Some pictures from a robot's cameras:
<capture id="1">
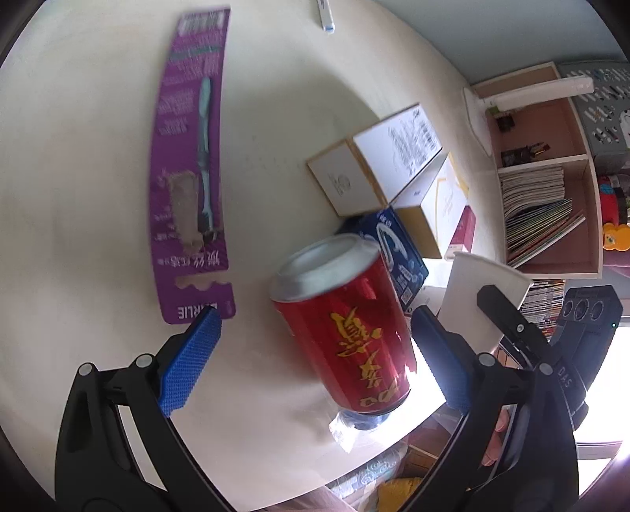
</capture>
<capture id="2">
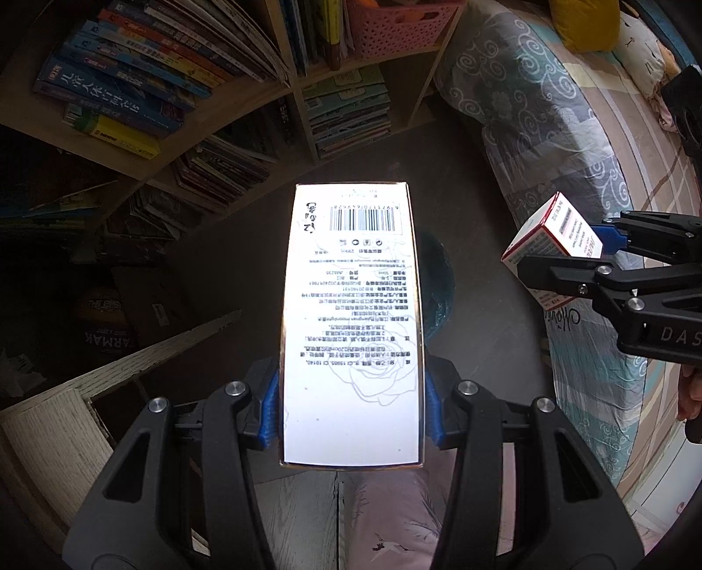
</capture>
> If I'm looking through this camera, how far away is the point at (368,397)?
7.7 cm
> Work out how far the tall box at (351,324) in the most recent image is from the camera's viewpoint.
8.5 cm
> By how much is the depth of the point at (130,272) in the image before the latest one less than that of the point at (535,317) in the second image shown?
64.4 cm
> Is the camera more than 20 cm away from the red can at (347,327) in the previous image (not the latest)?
nope
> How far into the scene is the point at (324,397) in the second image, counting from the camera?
7.7 cm
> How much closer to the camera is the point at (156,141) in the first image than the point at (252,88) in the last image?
23.7 cm
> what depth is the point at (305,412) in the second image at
7.5 cm
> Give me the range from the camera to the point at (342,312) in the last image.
8.7 cm
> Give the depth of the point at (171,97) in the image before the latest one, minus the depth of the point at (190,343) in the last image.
-33.1 cm
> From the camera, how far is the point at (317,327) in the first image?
10.3 cm
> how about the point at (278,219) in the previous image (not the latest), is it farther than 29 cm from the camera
nope
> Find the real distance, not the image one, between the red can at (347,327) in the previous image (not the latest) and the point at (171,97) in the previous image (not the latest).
14.3 cm
